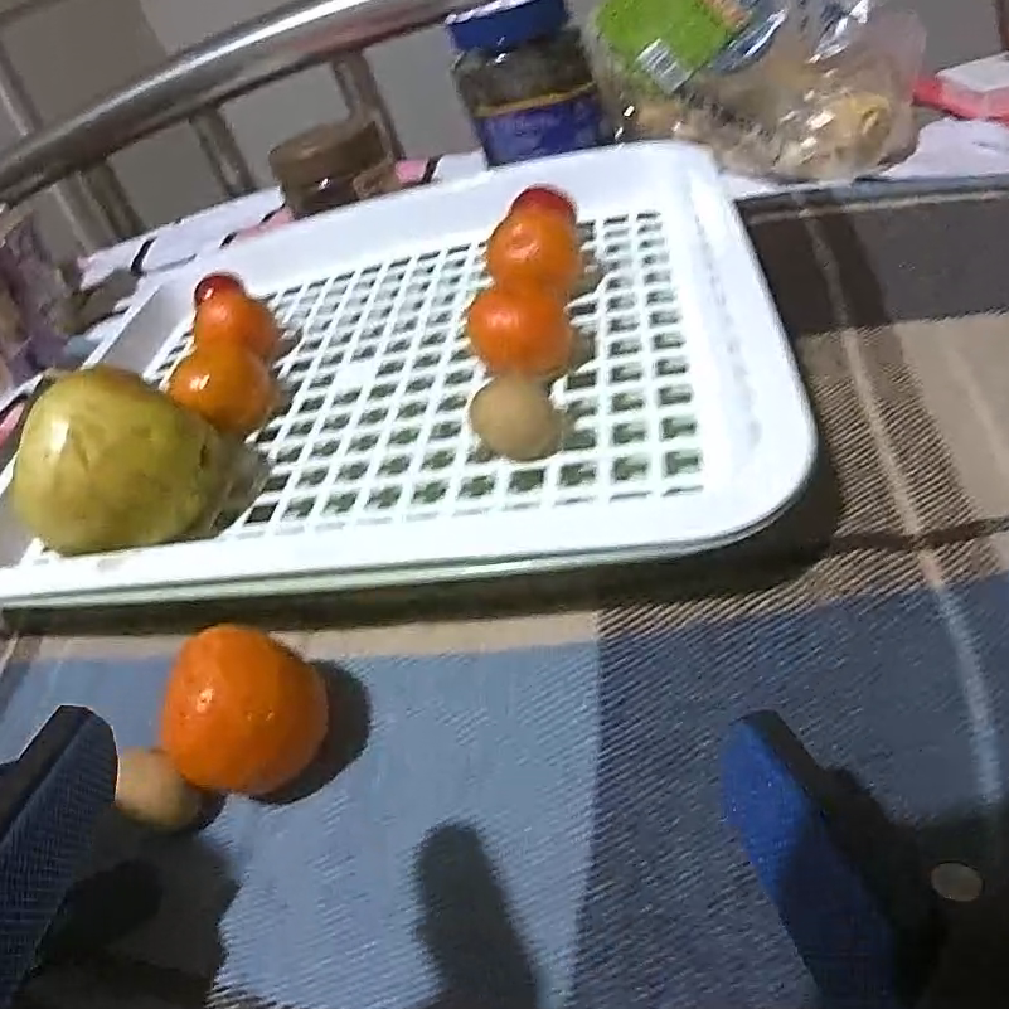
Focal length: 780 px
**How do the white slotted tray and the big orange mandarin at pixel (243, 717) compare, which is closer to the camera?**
the big orange mandarin

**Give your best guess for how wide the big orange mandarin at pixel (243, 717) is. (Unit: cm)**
4.2 centimeters

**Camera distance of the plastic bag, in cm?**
30.9 centimeters

